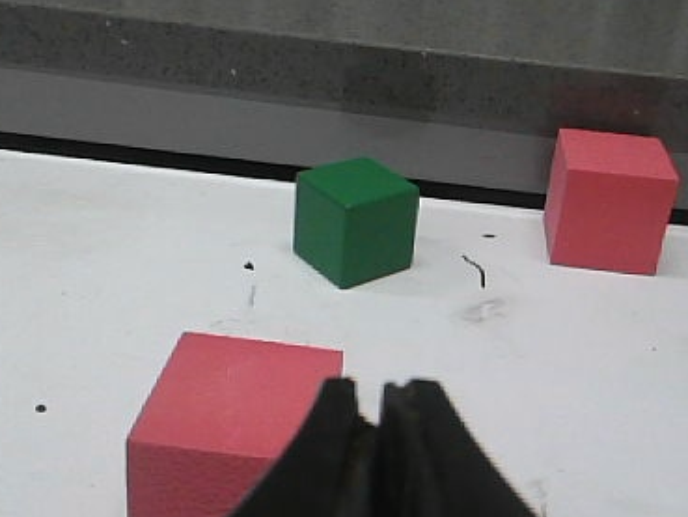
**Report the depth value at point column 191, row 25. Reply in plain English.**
By my estimate, point column 191, row 25 is 55.5 centimeters from the camera.

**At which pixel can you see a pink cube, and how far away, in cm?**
column 224, row 447, 28.4 centimeters

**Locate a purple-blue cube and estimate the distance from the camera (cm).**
I can't tell, because I don't see any purple-blue cube.

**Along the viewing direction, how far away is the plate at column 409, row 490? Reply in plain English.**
I don't see the plate anywhere in the frame.

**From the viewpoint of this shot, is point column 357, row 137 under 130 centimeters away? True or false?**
true

